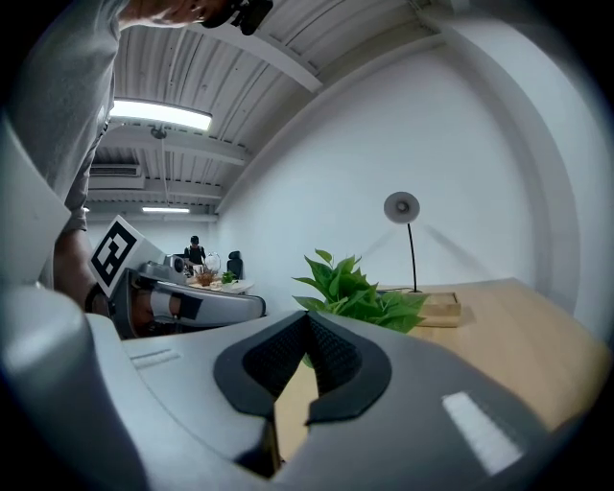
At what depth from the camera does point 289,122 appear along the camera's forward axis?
1.390 m

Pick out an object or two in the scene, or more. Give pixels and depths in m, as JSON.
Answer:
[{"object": "plant", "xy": [352, 292], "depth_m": 0.218}]

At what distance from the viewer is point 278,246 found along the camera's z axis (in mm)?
1794

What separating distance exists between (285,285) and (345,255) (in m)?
0.935

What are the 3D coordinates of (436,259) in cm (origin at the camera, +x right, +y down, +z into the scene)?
(75.9, 9.6, 68.5)

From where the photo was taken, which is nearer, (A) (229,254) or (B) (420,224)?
(B) (420,224)

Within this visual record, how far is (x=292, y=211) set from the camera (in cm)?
159.3

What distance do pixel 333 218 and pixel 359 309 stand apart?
108.0cm

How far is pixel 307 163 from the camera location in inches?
54.72

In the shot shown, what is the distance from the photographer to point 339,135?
3.620 ft

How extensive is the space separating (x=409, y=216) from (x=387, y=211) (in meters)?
0.100

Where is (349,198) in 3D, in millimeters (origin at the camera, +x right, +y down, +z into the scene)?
(331, -358, 1096)

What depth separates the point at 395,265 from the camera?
2.855ft

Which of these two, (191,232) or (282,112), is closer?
(282,112)

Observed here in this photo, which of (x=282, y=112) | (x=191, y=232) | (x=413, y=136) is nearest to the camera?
(x=413, y=136)

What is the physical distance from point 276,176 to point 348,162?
104.1 cm

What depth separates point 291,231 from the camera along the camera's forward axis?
1.615 meters

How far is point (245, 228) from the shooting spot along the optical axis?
2.516m
